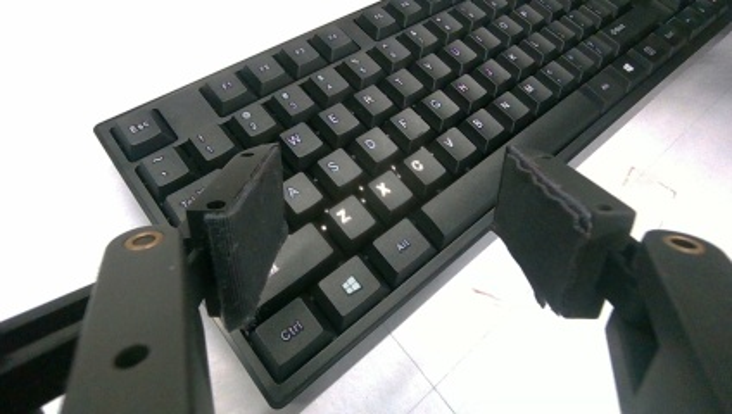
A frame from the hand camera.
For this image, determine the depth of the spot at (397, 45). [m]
Roughly 0.180 m.

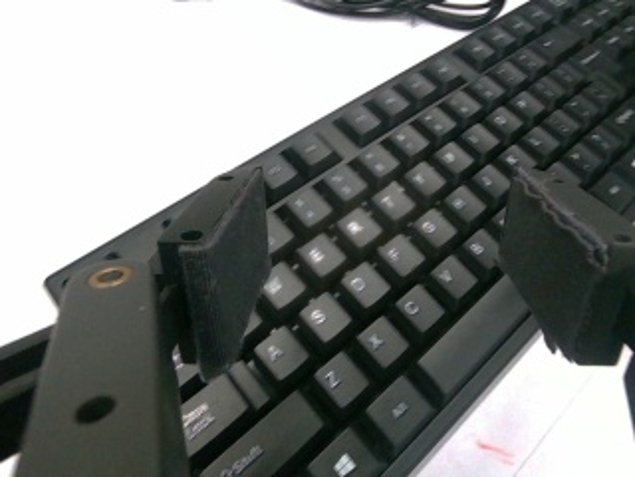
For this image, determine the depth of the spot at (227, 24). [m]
Roughly 0.253 m.

